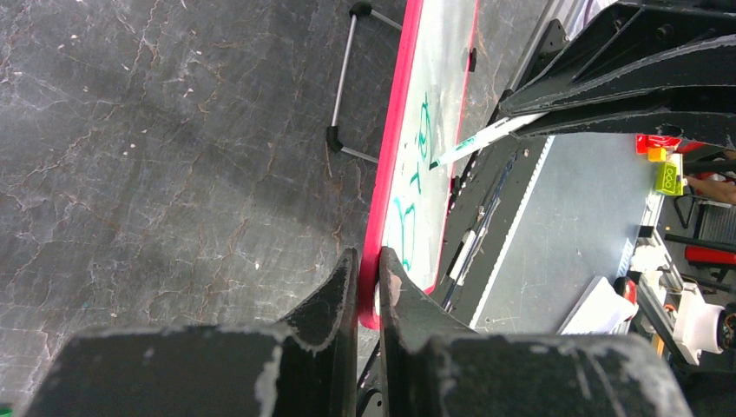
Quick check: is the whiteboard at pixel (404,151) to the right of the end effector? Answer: yes
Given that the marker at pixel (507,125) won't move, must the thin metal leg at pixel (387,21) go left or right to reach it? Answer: right
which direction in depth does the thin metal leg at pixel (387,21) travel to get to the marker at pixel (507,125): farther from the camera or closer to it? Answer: closer
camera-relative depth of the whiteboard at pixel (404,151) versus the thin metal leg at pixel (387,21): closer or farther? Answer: closer
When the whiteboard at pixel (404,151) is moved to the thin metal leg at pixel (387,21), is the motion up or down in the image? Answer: up
